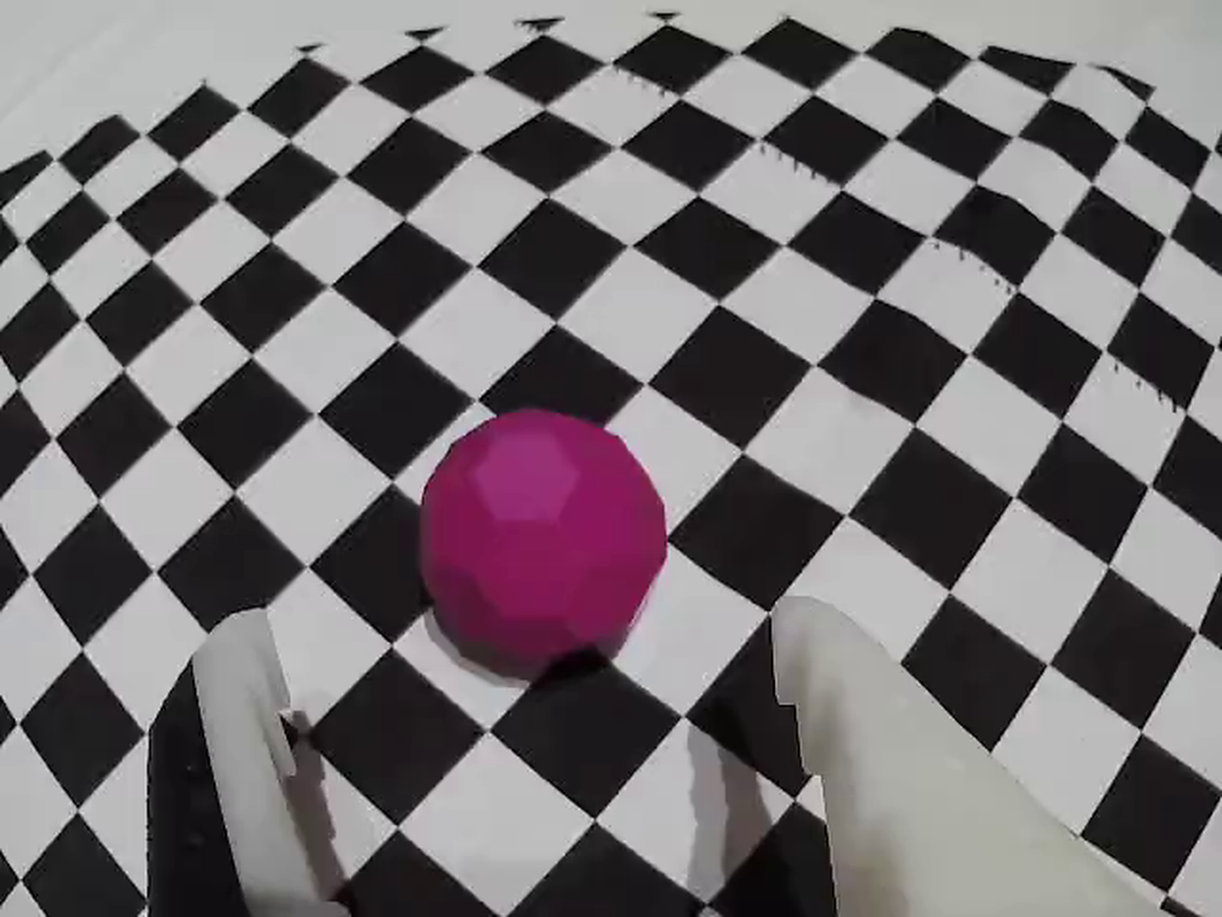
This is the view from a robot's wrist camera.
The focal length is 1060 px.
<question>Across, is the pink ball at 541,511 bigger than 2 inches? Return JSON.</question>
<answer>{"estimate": false}</answer>
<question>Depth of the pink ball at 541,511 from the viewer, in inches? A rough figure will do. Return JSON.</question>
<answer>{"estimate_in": 5}</answer>
